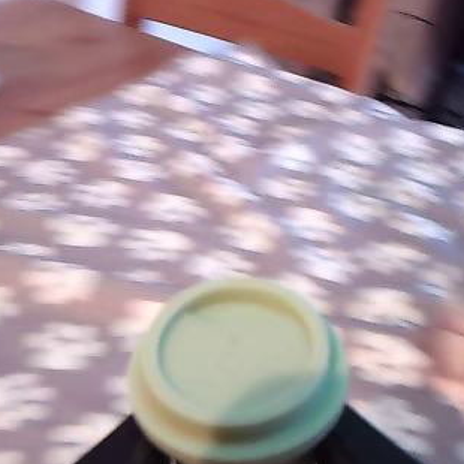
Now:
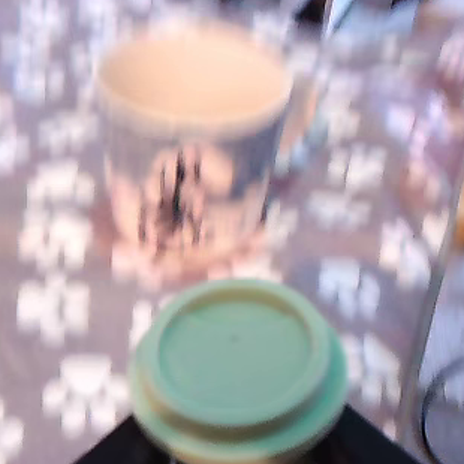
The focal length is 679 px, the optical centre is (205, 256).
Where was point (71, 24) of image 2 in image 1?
[382, 163]
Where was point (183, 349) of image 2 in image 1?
moved
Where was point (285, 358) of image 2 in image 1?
moved
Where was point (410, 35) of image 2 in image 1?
out of view
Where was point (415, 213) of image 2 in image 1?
out of view
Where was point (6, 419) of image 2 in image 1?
out of view
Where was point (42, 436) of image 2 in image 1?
out of view
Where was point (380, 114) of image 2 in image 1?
out of view
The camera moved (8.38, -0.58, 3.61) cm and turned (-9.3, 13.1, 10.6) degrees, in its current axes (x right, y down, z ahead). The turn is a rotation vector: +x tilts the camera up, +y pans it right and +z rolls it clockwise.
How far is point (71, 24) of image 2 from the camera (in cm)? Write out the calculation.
Match in image 1: (382, 163)
Lens distortion: small
With the camera's turn undone = (382, 163) rotated by (9.3, -13.1, -10.6) degrees = (197, 34)
Parallax in x = 197 - 71 = 126 px
Pixels from centre = 197 - 205 = -8 px
Depth = (focal length * move right - pixels from centre * move ahead) / parallax = (679 * 8.38 - (-8) * 3.61) / 126 = (5690.02 - (-28.88)) / 126 = 5718.9 / 126 = 45.4 cm
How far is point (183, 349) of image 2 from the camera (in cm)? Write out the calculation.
Match in image 1: it moved, so can't triangulate
Estimated depth: about 10.5 cm
